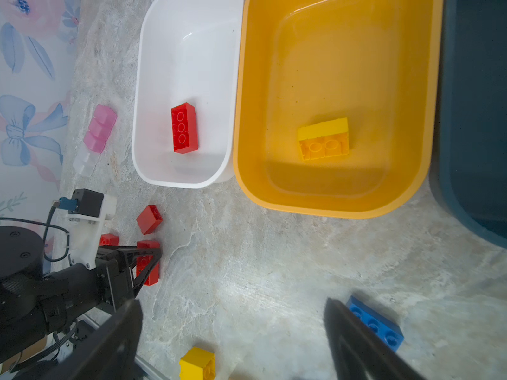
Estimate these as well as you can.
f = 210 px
Right or left: which direction should I push the blue lego at [387, 330] to widen its gap from the photo's centre line?
Answer: Right
If the left side of the image is trimmed away right up to the gripper, is the blue lego at [387, 330] removed?
Answer: No
